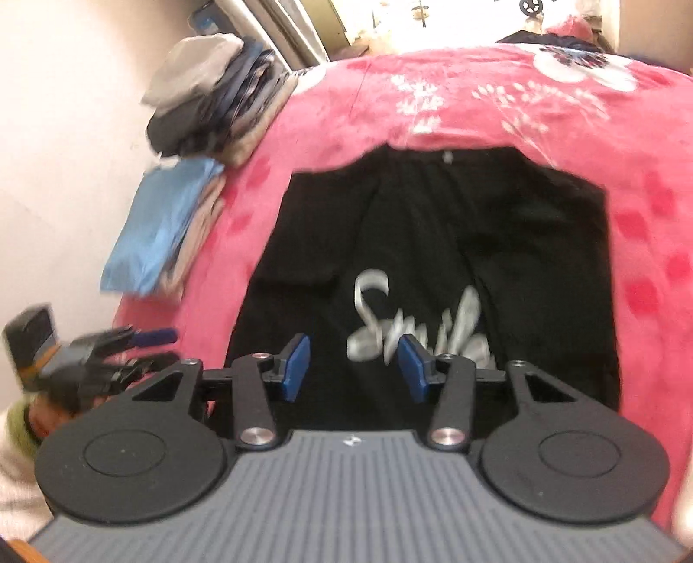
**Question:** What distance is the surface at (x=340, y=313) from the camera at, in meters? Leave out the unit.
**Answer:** 0.356

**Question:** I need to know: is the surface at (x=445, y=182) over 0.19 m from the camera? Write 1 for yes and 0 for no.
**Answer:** 1

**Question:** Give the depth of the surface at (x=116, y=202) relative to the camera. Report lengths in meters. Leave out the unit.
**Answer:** 1.105

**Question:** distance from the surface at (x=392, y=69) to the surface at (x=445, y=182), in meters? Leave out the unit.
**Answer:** 0.325

